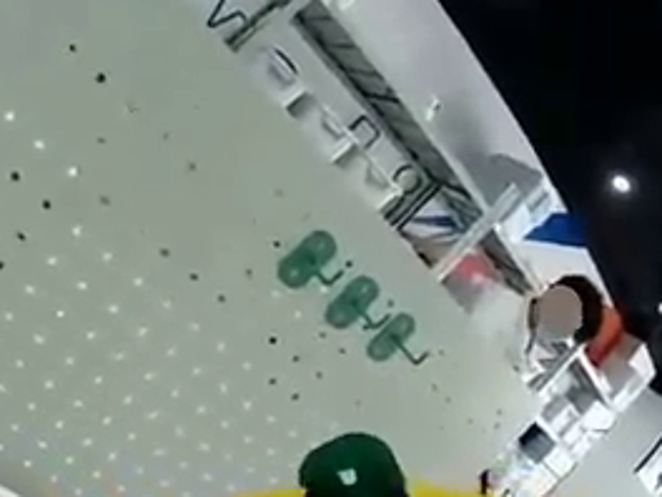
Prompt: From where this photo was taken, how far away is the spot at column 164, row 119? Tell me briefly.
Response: 0.293 m.

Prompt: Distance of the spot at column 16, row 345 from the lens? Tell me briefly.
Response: 0.305 m from the camera.

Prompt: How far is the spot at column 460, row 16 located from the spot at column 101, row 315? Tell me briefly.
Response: Just about 3.159 m.

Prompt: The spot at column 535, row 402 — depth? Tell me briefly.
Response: Maybe 0.524 m.

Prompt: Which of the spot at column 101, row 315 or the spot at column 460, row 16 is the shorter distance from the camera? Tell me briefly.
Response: Going with the spot at column 101, row 315.

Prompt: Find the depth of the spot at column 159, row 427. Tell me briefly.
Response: Looks like 0.366 m.

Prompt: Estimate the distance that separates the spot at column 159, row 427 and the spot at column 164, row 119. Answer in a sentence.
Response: It comes to 0.223 m.

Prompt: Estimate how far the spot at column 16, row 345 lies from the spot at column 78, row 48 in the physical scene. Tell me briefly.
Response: Around 0.194 m, point to point.

